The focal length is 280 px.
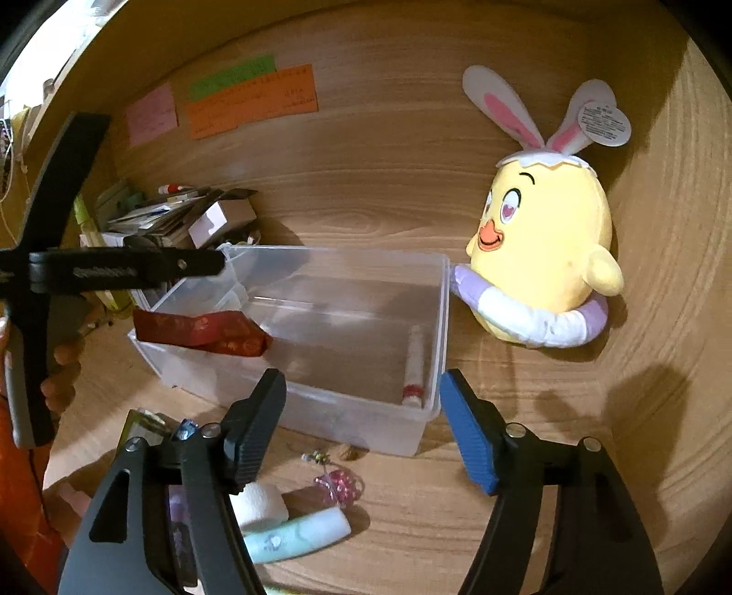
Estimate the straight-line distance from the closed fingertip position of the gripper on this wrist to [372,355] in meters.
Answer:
0.132

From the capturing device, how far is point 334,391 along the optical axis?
232 millimetres

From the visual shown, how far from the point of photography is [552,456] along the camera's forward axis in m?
0.061

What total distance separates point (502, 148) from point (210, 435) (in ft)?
1.146

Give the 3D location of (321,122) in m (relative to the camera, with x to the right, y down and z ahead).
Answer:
(-0.047, -0.218, 0.288)

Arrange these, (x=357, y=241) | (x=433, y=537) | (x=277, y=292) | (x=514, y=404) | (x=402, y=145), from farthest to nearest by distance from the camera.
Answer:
(x=357, y=241), (x=277, y=292), (x=402, y=145), (x=514, y=404), (x=433, y=537)

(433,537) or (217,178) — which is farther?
(217,178)

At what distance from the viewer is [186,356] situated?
0.175m

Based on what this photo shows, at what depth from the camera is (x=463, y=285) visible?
219 mm

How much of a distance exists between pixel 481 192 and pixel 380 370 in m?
0.234

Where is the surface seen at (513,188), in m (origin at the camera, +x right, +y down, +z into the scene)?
(0.122, -0.093, 0.189)

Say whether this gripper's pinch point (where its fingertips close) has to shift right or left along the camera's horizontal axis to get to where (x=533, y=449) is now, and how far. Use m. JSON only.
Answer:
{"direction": "right", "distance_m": 0.049}

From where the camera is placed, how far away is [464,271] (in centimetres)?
22.7

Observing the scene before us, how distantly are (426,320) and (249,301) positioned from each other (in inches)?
8.66

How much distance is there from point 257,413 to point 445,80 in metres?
0.335

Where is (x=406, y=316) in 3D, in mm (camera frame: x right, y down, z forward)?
(47, 13, 297)

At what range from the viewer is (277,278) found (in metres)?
0.318

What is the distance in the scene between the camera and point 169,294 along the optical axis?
237mm

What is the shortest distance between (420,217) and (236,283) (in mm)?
248

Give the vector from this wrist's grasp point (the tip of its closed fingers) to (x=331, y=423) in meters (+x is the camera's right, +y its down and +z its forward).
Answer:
(-0.020, 0.041, 0.043)

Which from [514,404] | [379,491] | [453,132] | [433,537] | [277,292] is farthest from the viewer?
[277,292]

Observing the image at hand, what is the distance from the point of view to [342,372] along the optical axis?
0.248 m

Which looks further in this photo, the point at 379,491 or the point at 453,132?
the point at 453,132

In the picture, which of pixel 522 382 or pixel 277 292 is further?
pixel 277 292

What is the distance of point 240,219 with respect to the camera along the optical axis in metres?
0.349

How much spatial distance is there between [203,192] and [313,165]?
7.33 inches

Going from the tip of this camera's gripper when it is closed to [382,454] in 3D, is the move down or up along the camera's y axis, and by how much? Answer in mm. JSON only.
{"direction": "down", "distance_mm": 73}
